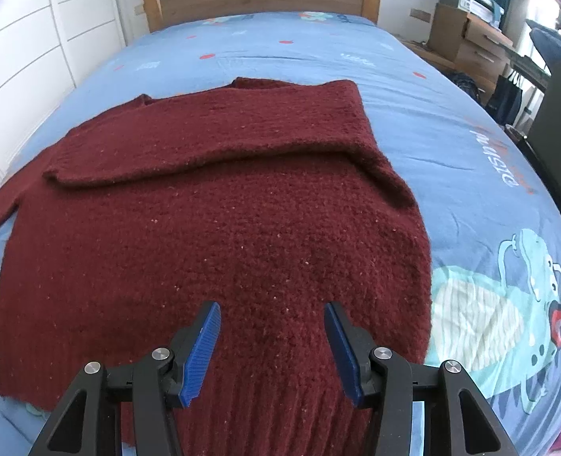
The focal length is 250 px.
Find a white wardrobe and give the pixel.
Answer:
[20, 68]

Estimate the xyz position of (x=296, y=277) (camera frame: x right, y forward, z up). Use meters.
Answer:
(0.010, 0.156, -0.032)

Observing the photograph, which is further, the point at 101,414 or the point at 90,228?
the point at 90,228

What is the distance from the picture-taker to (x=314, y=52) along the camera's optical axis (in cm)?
48.8

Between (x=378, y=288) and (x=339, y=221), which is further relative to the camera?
(x=339, y=221)

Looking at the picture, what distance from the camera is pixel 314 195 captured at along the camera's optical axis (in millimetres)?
194

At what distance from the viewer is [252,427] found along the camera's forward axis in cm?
10.8

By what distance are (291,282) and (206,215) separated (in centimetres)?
8.4

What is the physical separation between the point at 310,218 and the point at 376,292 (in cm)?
7.0

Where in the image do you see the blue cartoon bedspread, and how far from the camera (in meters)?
[457,136], 0.296 meters

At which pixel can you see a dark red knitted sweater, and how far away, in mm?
[219,231], 175 mm

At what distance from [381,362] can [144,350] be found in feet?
0.479

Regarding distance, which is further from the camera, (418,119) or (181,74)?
(181,74)

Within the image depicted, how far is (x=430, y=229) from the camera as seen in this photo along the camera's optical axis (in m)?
0.192

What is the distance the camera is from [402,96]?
1.176 feet

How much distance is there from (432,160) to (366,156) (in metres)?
0.118

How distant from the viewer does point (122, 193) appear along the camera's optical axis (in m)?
0.200

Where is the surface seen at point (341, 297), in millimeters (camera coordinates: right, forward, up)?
(39, 149, -44)

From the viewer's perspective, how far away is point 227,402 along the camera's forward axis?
0.384ft

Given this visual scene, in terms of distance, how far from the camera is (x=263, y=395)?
0.390 feet
